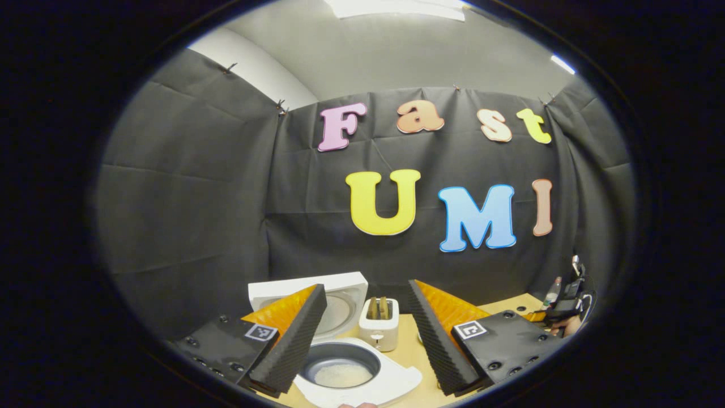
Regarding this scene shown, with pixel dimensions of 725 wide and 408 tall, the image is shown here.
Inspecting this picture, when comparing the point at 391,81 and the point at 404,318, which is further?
the point at 391,81

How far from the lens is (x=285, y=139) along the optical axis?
1.08 meters

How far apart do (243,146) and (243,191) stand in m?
0.30

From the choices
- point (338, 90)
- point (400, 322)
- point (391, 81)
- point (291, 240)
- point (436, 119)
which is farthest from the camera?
point (338, 90)

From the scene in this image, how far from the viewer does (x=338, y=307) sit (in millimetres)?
395

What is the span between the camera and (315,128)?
3.398 feet

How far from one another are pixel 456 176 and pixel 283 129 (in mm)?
1167

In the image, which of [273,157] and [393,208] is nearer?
[393,208]

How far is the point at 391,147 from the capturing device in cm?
87.9

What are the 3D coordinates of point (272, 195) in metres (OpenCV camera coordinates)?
(-0.554, -0.075, 1.002)

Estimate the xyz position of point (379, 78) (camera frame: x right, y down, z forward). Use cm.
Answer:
(22.3, -201.1, 191.6)

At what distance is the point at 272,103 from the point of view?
100.2 centimetres

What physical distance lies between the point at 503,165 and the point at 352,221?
808 mm

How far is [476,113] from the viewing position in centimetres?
70.6

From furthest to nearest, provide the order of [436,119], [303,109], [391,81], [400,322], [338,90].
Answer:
[338,90] → [391,81] → [303,109] → [436,119] → [400,322]

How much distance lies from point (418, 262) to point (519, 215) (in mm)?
539

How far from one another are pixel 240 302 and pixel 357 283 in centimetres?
79.3

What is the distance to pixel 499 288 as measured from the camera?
23.41 inches

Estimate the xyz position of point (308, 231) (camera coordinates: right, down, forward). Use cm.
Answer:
(-29.2, 15.2, 91.4)

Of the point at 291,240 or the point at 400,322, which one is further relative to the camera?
the point at 291,240

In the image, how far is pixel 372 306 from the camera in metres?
0.56

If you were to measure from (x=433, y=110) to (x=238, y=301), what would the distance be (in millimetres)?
1559

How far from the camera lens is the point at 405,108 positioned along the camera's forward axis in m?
0.88
